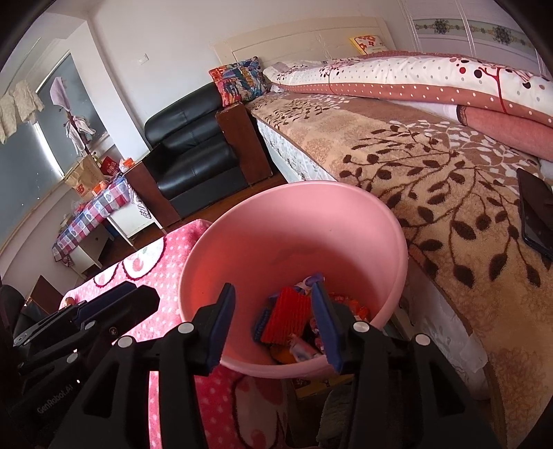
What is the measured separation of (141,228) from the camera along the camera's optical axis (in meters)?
1.469

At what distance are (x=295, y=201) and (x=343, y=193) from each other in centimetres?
6.7

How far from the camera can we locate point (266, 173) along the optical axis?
1.364 m

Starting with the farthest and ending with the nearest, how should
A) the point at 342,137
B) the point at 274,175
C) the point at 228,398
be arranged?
the point at 274,175, the point at 342,137, the point at 228,398

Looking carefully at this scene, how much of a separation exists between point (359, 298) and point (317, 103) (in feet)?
2.084

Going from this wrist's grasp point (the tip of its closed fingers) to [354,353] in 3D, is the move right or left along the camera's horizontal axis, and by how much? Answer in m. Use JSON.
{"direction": "right", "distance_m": 0.029}

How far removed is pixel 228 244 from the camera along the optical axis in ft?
0.889

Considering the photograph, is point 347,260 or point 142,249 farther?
point 142,249

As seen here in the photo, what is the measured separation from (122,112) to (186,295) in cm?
203.9

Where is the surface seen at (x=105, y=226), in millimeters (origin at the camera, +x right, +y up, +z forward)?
(-1817, 86, 1755)

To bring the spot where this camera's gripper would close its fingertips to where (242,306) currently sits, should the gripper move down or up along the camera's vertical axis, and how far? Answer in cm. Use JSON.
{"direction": "down", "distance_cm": 6.2}

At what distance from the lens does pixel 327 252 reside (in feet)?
1.031

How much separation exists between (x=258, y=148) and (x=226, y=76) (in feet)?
2.360

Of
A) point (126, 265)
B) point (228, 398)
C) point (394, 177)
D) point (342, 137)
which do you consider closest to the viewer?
point (228, 398)

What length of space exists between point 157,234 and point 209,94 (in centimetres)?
117.2

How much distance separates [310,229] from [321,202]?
5.1 cm

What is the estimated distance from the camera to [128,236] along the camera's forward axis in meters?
1.490

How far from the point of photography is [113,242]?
179.0 centimetres

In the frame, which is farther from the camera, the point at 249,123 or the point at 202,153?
the point at 202,153

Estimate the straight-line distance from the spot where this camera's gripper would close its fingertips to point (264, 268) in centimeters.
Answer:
19.2

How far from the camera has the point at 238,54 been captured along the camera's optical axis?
1245 mm

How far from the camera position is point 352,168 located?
30.5 centimetres

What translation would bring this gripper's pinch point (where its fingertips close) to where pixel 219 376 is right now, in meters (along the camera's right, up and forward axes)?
(-0.059, -0.113, 0.054)

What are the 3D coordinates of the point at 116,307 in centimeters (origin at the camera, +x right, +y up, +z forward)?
(-8.8, -4.0, 8.9)

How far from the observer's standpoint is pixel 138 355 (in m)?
0.061

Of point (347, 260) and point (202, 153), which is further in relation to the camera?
point (202, 153)

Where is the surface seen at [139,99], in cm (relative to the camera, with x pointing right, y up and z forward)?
(-122.6, 122.9, 135.3)
